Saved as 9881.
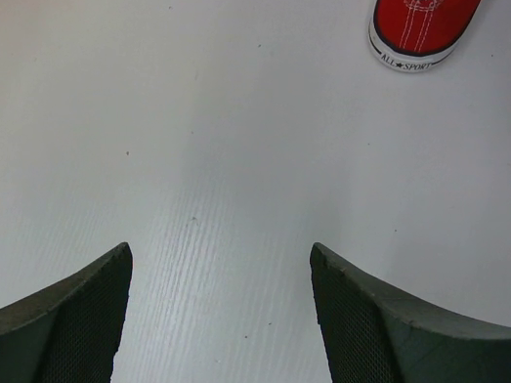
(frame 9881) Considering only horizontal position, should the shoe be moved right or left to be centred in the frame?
Left
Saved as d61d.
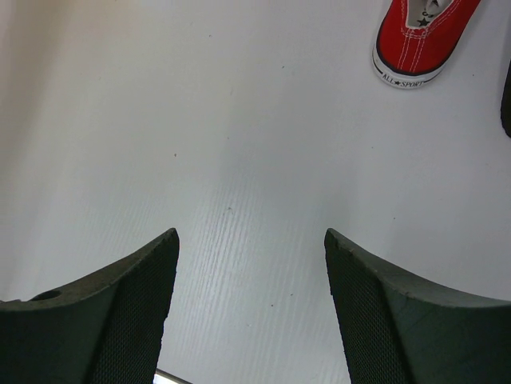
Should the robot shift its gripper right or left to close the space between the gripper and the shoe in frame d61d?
Right
